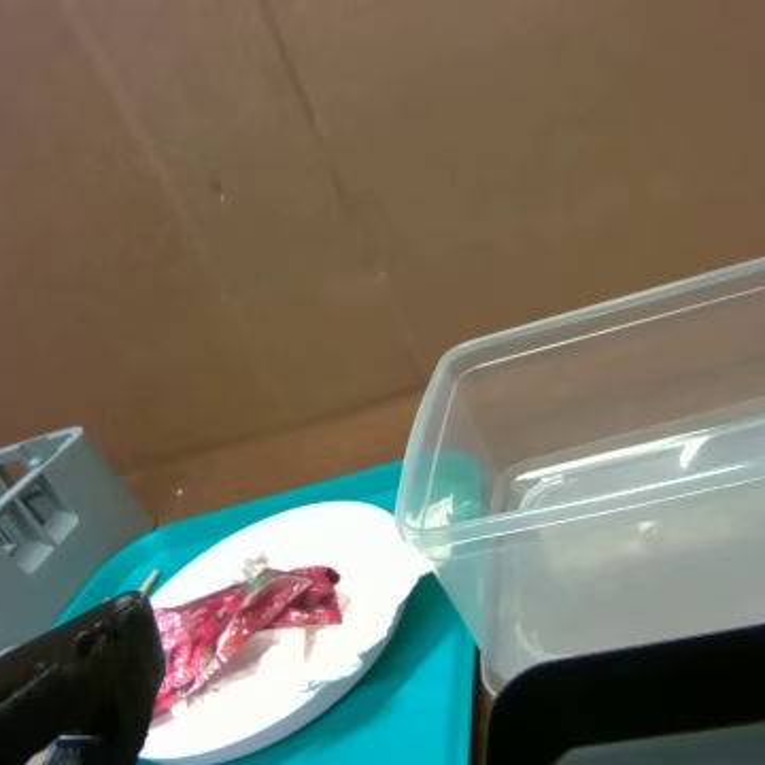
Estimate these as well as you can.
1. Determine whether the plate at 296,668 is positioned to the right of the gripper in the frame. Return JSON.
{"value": false}
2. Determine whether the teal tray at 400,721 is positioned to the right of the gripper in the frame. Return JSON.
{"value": false}
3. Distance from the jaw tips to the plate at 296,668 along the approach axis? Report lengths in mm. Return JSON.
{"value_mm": 190}
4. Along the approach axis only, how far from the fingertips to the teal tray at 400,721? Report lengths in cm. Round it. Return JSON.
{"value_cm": 15}
